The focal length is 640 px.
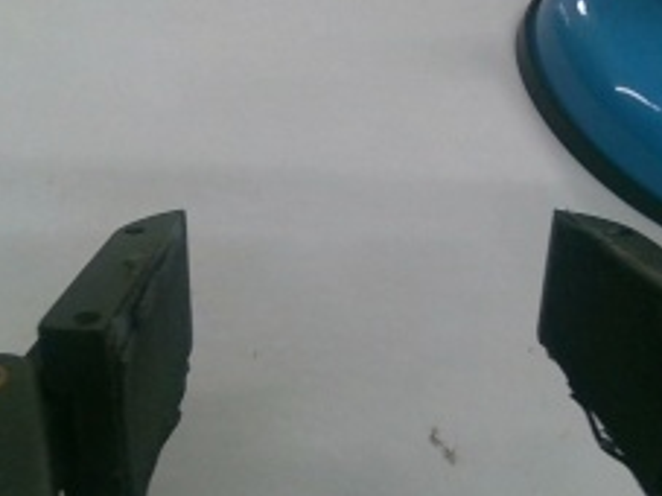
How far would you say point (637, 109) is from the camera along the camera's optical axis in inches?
7.59

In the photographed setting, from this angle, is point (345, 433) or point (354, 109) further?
point (354, 109)

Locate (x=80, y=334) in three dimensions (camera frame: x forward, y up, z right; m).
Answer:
(0.066, -0.009, -0.027)

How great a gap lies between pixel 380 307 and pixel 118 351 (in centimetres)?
9.4

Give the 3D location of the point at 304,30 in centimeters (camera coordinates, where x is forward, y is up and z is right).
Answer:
(20.7, 7.1, -0.9)

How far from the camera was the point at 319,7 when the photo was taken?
216mm

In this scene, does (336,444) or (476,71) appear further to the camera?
(476,71)

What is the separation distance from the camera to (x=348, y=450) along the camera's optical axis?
5.22 inches

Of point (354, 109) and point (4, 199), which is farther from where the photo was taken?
point (354, 109)

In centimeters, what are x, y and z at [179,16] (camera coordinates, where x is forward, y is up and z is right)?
(19.5, 7.2, -4.7)

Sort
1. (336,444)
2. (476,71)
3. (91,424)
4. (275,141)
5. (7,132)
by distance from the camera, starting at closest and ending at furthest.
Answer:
(91,424) → (336,444) → (7,132) → (275,141) → (476,71)

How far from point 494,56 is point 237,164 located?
0.110 m

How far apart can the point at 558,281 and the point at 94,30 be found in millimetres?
151

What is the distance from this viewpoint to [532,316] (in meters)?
0.166

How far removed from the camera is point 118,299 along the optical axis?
0.073 m

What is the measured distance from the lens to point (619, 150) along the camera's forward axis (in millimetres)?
195

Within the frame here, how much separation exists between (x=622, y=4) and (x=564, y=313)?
0.168 metres

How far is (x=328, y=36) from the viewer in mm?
208

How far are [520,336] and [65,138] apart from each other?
12.6 cm

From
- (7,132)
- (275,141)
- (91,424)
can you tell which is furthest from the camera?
(275,141)

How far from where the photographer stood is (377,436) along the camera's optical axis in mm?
136

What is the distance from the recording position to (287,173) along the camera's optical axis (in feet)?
0.559
